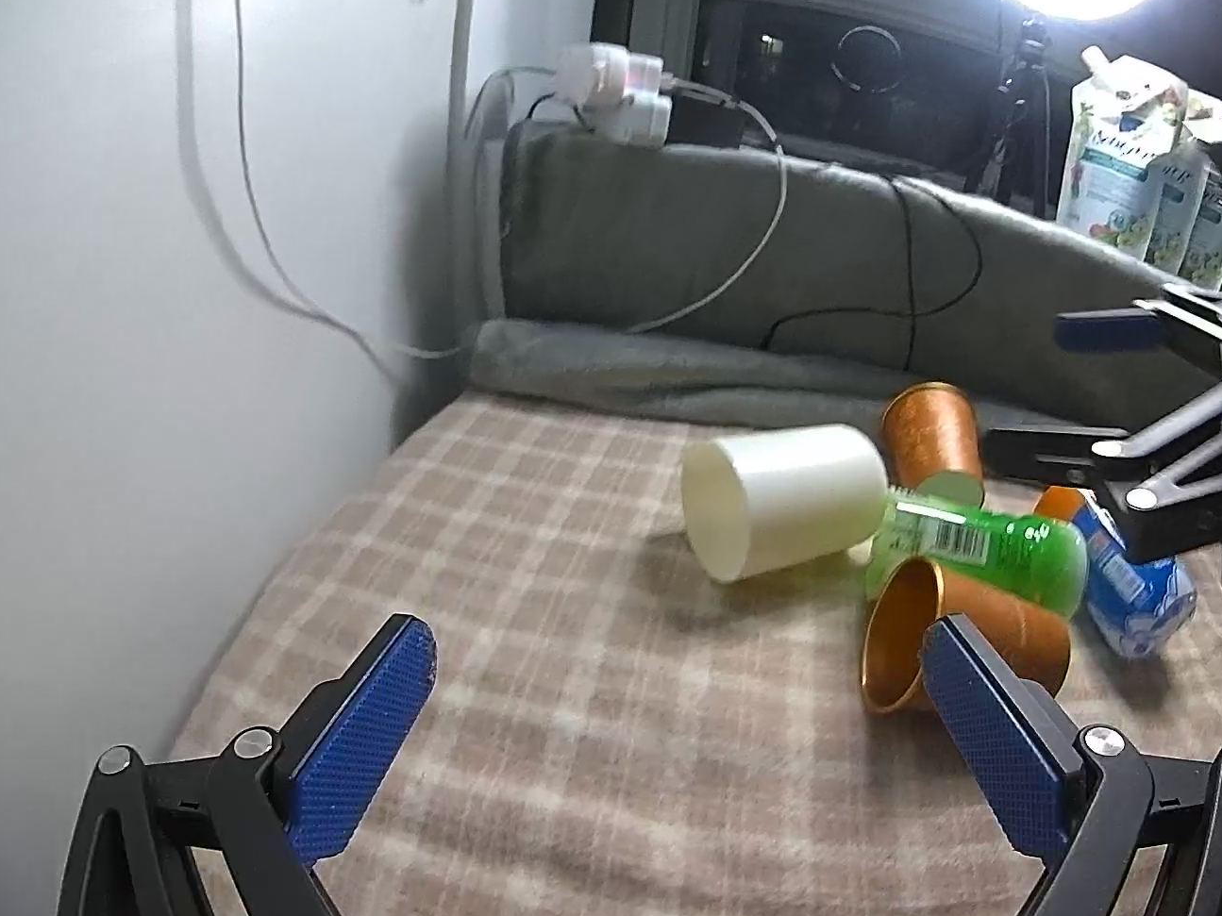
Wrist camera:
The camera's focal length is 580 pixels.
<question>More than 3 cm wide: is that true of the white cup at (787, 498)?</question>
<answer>yep</answer>
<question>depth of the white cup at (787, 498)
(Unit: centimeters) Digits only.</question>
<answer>26.8</answer>
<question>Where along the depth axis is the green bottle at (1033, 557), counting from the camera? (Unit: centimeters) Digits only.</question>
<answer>25.0</answer>
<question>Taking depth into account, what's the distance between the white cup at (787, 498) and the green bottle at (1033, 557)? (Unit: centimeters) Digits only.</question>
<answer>13.3</answer>
